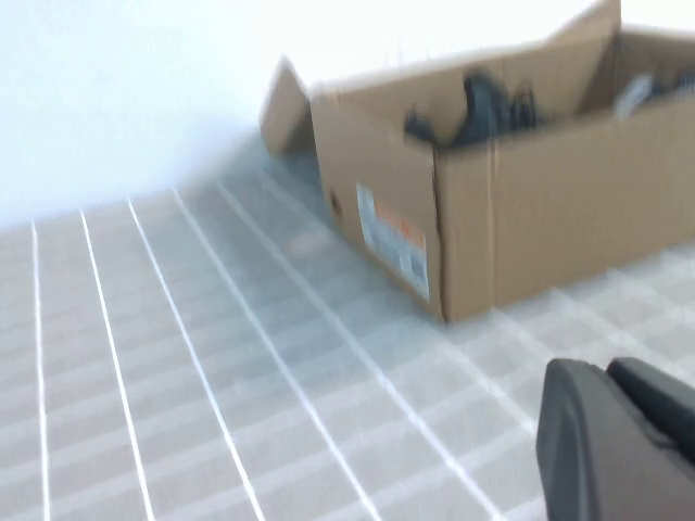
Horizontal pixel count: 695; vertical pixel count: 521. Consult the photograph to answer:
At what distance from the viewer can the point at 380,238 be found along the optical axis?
0.485m

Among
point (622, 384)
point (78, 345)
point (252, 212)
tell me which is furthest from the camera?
point (252, 212)

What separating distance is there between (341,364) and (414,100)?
0.887ft

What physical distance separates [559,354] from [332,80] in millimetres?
459

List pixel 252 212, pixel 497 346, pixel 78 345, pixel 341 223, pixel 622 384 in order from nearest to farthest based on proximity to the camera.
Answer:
1. pixel 622 384
2. pixel 497 346
3. pixel 78 345
4. pixel 341 223
5. pixel 252 212

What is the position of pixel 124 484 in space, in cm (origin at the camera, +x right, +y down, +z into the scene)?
(-11.6, 11.0, 35.0)

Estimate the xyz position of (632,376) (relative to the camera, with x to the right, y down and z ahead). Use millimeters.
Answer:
(43, 15, 98)

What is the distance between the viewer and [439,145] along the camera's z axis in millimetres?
530

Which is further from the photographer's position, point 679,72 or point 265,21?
point 265,21

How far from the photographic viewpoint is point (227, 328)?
18.50 inches

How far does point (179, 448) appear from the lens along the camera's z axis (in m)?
0.368

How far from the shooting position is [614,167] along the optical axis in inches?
16.64

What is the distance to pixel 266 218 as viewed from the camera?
2.056 ft

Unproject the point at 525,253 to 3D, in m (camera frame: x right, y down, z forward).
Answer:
(0.118, -0.014, 0.430)

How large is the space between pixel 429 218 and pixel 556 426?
30.6cm

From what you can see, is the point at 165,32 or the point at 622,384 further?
the point at 165,32

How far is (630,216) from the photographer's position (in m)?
0.451

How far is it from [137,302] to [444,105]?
313mm

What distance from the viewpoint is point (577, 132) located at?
1.308 feet

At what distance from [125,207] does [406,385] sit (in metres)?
0.429

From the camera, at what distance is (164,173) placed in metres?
0.716

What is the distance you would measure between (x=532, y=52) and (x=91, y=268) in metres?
0.438

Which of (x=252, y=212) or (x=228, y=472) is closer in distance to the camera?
(x=228, y=472)
